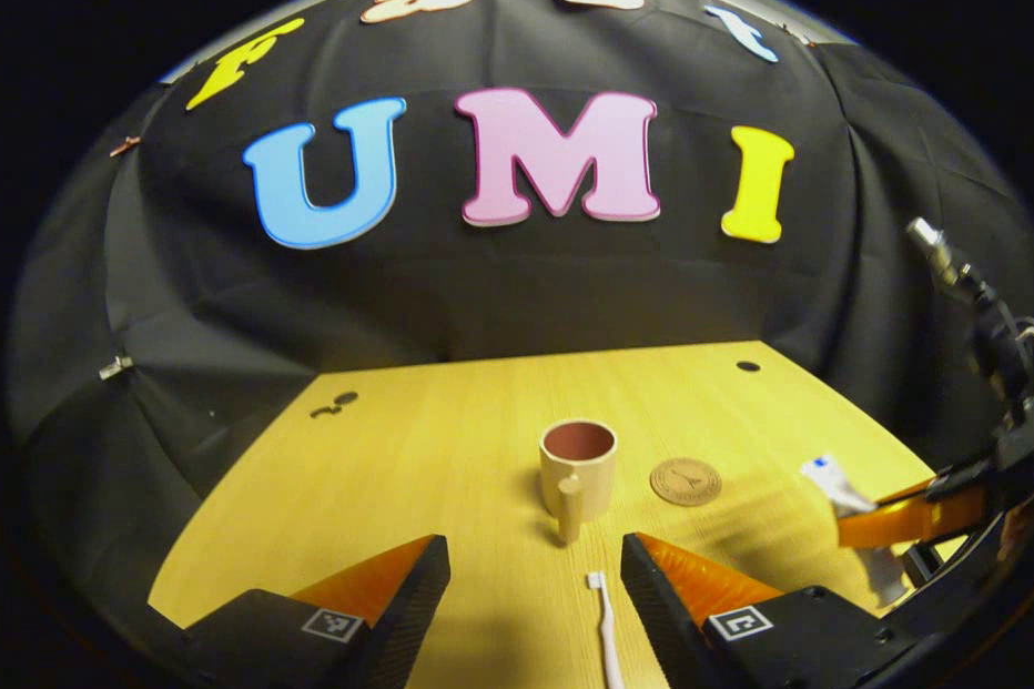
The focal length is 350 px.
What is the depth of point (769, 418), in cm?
49.3
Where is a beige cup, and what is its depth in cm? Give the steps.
Pixel: (577, 439)
Edge pixels: (540, 480), (612, 480)
Span in the image = 612 - 540 = 72 px
True span ≈ 7.2 cm
Depth = focal length · true span / span in the image = 350 · 7.2 / 72 = 35.0 cm
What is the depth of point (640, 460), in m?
0.441
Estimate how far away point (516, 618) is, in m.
0.250
